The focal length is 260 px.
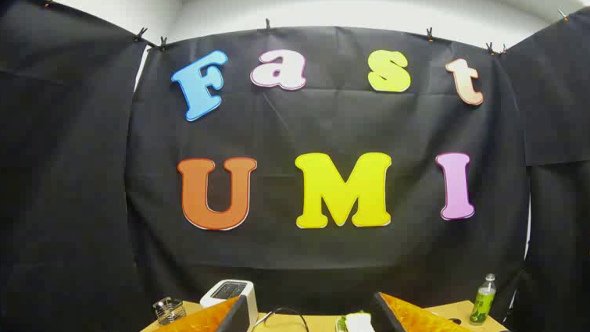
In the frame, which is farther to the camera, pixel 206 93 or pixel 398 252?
pixel 206 93

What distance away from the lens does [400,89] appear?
0.843m

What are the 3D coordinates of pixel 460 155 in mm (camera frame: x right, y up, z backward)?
(608, 58, -779)

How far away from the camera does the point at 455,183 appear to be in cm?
76.7

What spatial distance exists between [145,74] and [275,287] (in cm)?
115.2

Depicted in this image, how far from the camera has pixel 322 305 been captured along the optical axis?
74.4 centimetres

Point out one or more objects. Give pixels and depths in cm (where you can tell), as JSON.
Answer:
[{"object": "white toaster", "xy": [230, 294]}, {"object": "glass jar", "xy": [169, 309]}, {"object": "green bottle", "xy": [484, 299], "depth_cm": 43.3}, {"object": "sandwich", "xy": [359, 326], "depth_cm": 54.0}]

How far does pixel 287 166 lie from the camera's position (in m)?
0.828

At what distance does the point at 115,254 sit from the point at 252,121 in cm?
76.0

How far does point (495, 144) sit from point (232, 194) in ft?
3.345

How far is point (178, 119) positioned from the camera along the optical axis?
879 millimetres

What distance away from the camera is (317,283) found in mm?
760

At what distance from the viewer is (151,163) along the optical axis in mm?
856

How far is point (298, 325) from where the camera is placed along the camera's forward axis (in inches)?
24.09

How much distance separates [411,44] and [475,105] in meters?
0.399

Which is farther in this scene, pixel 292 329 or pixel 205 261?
pixel 205 261

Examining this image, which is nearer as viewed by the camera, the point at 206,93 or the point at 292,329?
the point at 292,329

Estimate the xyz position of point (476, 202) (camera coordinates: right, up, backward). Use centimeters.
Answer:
(67.3, -14.0, -74.4)
